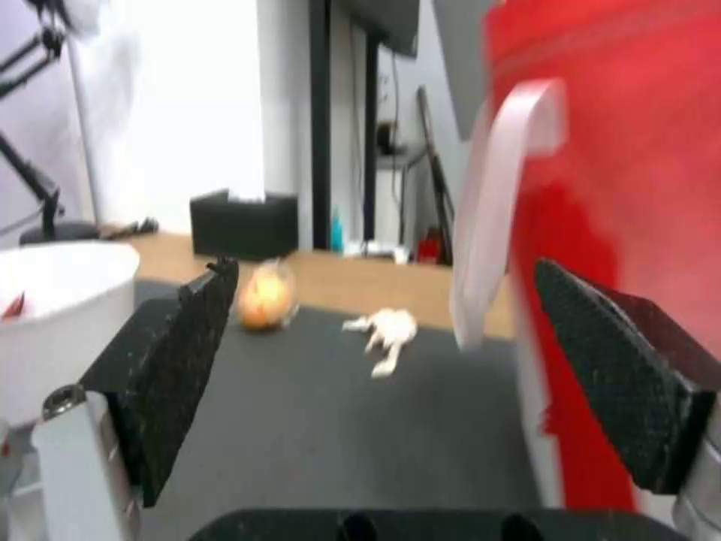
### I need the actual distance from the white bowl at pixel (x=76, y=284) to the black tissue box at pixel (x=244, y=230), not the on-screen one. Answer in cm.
That's roughly 30.7 cm.

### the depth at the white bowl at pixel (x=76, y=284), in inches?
The depth is 20.1 in.

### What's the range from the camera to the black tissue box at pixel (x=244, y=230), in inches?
That's 30.0 in.

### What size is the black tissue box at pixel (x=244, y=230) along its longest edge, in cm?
About 22.6 cm, I think.

